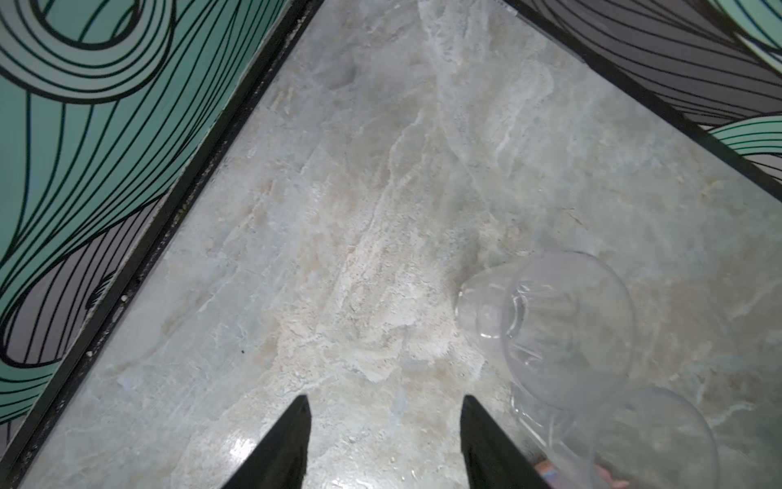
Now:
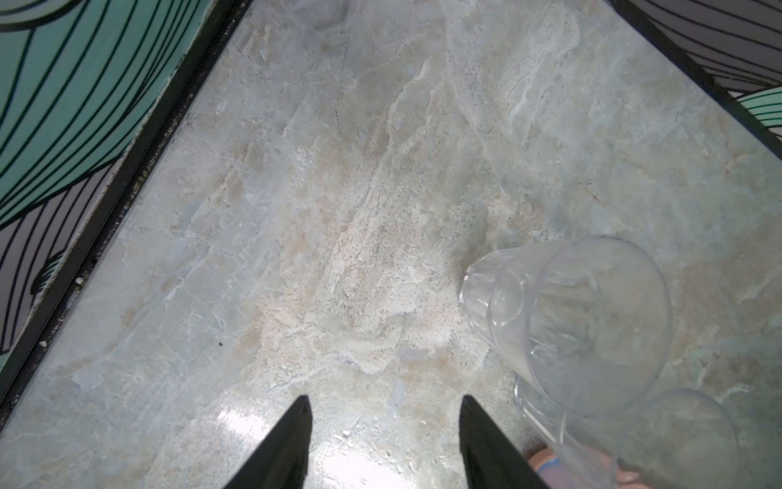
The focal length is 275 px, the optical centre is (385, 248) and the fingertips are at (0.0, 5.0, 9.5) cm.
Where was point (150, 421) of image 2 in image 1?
[179, 421]
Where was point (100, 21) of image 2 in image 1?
[164, 91]
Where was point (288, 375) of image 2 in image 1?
[300, 382]
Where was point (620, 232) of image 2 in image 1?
[605, 252]
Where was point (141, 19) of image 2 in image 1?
[192, 88]
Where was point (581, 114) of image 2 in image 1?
[559, 149]
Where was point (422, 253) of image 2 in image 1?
[421, 272]
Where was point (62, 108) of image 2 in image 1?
[127, 157]
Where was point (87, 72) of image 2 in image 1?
[148, 130]
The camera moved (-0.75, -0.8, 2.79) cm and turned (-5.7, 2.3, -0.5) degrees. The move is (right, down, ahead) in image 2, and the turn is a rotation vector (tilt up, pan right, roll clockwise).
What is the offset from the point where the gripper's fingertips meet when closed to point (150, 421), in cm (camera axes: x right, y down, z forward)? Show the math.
Match in image 1: (179, 421)
Lens distortion: small
With the camera's turn undone = (179, 421) rotated by (5.7, -2.3, 0.5) degrees = (172, 388)
Shift in y = 388 - 421 = -33 px
Pixels from centre = 388 - 248 = 140 px
Depth = (focal length · move down - pixels from centre · move ahead) / shift = (275 · (-0.8) - 140 · 2.79) / (-33) = (-220 - 390.6) / (-33) = -610.6 / (-33) = 18.5 cm
Right of the camera ≈ -15.9 cm
Down from the camera ≈ 10.9 cm
From the fingertips = (right, down, depth) - fingertips = (-15.9, 10.9, 18.5) - (0.0, 5.0, 9.5) = (-15.9, 5.9, 9.0) cm
Would the fingertips close on that exact spot? no
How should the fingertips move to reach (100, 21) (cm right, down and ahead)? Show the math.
Match in image 1: (164, 91)
Lens distortion: small
With the camera's turn undone = (164, 91) rotated by (5.7, -2.3, 0.5) degrees = (131, 44)
Shift in x = 131 - 100 = 31 px
Pixels from centre = 131 - 385 = -254 px
Depth = (focal length · move right - pixels from centre · move ahead) / shift = (275 · (-0.75) - (-254) · 2.79) / 31 = (-206.25 - (-708.66)) / 31 = 502.41 / 31 = 16.2 cm
Right of the camera ≈ -16.8 cm
Down from the camera ≈ -12.6 cm
From the fingertips = (right, down, depth) - fingertips = (-16.8, -12.6, 16.2) - (0.0, 5.0, 9.5) = (-16.8, -17.6, 6.7) cm
Would the fingertips close on that exact spot? no
